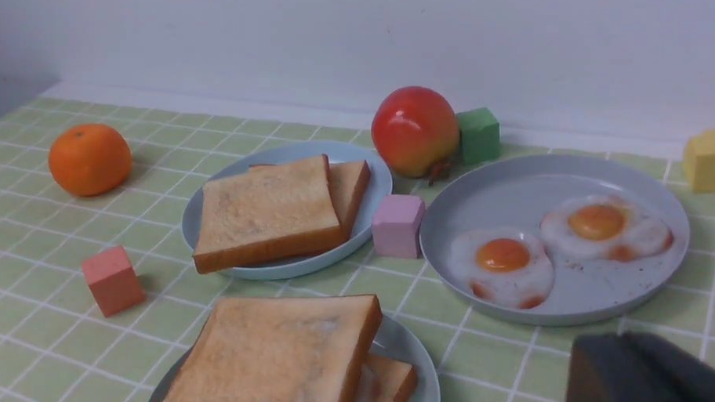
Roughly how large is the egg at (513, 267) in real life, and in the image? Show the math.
Physical size ~ 7.8 cm
Edge pixels: (449, 250), (554, 279)
Apparent size = sqrt((554 - 449)**2 + (279 - 250)**2) = 109 px
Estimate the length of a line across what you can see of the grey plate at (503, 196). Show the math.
Physical size ~ 18.5 cm
Edge pixels: (419, 240), (688, 240)
Apparent size = 688 - 419 = 269 px
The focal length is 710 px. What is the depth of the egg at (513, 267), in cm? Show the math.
Depth = focal length * physical size / apparent size = 710 * 7.8 / 109 = 50.8 cm
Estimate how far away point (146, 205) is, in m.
0.685
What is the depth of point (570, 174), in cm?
58.4
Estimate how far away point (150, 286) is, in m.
0.583
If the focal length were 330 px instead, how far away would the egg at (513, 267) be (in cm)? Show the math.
Depth = focal length * physical size / apparent size = 330 * 7.8 / 109 = 23.6 cm
